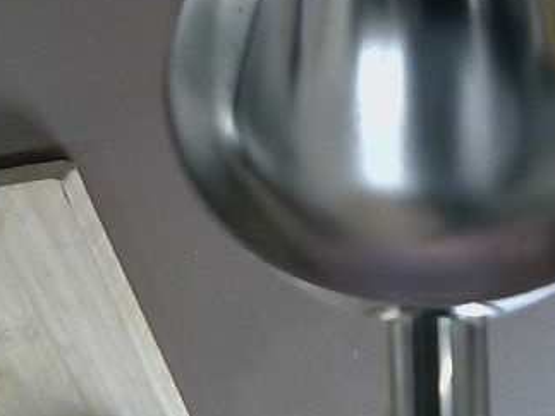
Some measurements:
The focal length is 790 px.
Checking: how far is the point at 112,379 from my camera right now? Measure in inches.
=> 15.0 inches or so.
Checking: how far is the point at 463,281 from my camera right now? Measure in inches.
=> 4.2 inches or so.
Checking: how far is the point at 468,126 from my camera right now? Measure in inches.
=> 4.2 inches or so.
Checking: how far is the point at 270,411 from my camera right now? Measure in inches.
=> 16.1 inches or so.
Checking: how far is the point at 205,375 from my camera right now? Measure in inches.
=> 15.7 inches or so.
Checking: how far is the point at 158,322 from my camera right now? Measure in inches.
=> 15.1 inches or so.
